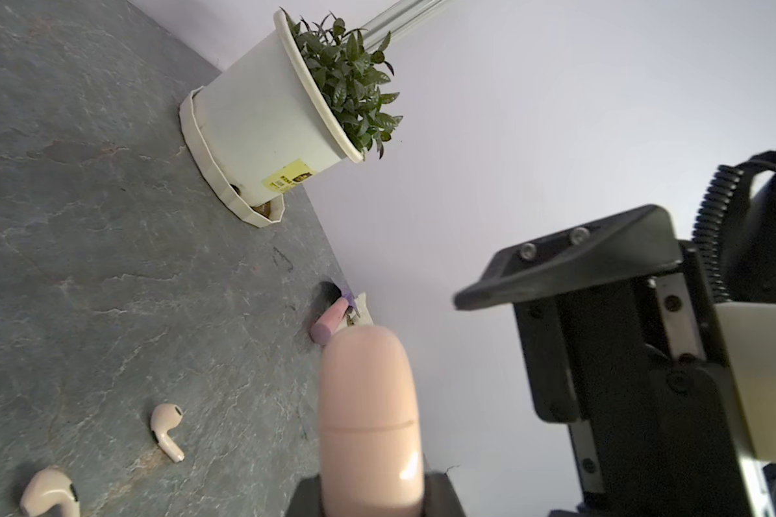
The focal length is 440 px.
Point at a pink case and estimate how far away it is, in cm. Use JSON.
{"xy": [369, 431], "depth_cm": 8.0}
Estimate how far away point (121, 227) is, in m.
0.304
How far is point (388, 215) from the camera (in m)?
0.813
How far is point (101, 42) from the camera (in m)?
0.385
